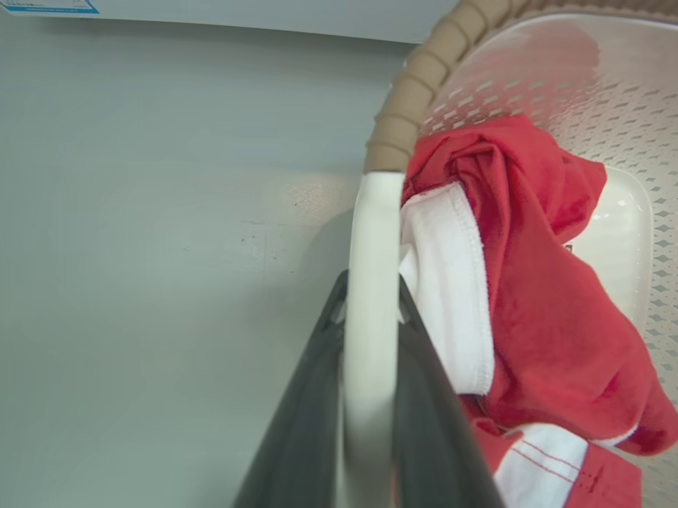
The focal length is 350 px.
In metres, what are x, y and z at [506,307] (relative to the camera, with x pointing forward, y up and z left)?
(0.128, -0.021, -0.065)

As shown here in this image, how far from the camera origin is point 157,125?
7.74 inches

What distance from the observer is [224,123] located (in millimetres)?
202

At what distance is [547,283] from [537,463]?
0.067m

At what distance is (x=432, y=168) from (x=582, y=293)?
0.240 ft

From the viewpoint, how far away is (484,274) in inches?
4.91

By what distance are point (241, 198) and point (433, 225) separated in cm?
12.3

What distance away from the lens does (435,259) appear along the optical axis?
4.95 inches

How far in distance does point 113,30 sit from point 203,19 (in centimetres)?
4.7

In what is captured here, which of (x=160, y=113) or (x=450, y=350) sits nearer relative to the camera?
(x=450, y=350)

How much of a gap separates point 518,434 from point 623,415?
0.044m

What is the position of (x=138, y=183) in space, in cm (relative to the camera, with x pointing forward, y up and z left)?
(19.7, 3.9, 11.0)

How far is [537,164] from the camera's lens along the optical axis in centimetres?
13.0

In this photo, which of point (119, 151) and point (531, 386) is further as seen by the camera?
point (119, 151)

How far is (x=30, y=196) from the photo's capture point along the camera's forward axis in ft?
0.632

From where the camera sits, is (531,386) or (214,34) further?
(214,34)

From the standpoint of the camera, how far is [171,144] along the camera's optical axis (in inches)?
7.81

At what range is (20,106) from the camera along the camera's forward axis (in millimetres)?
191

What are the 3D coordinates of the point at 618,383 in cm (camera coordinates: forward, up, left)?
(11.7, -4.9, -10.6)

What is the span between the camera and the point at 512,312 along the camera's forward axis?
0.127 meters

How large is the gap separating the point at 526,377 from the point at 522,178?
0.074 meters
